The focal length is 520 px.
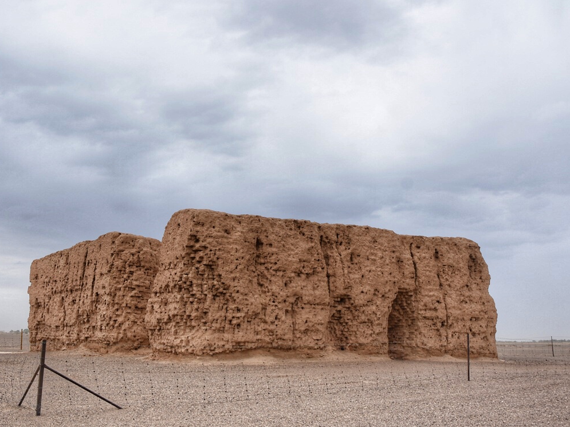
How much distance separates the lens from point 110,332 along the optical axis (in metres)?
22.3

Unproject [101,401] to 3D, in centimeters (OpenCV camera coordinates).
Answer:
(-378, 390, 1047)

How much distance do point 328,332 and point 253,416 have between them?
13.0 metres

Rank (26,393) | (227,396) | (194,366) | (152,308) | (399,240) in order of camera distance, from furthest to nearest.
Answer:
(399,240) → (152,308) → (194,366) → (227,396) → (26,393)

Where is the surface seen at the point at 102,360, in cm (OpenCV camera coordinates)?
(-734, 592, 2040)

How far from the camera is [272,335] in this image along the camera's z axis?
1983 centimetres

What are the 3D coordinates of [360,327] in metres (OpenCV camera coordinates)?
(3.21, 4.91, 22.30)

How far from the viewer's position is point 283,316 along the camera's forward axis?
20.1 meters

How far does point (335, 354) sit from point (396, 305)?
485 centimetres

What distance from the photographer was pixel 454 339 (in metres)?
24.8

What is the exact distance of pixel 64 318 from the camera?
25.9 metres

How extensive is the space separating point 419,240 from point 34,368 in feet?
57.8

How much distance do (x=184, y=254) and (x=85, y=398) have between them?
344 inches

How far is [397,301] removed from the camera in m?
24.7

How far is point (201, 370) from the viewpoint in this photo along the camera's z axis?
54.4ft

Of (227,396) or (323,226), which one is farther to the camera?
(323,226)

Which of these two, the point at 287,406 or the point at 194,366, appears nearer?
the point at 287,406

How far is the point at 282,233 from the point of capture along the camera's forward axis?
21.1 meters

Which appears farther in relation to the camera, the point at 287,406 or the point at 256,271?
the point at 256,271

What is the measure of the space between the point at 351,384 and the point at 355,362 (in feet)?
24.3

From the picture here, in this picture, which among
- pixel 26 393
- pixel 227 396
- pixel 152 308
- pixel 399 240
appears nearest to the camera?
pixel 26 393

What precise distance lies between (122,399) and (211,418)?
2.97 meters

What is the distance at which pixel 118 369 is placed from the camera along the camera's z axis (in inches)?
662
